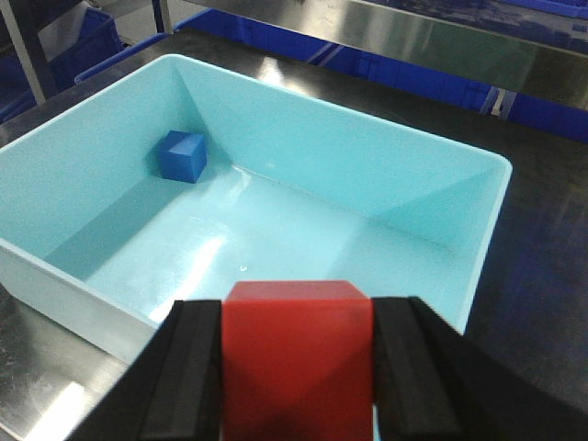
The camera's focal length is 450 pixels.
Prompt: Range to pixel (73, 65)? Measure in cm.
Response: I'd say 142.4 cm.

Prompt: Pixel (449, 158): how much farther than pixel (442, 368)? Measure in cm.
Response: About 27.9 cm further away.

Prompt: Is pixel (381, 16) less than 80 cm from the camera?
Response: yep

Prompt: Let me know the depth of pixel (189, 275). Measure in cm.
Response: It's about 37.6 cm away.

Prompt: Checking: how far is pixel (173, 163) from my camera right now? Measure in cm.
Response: Estimated at 44.2 cm.

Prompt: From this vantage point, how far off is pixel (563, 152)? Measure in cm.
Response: It's about 54.0 cm away.

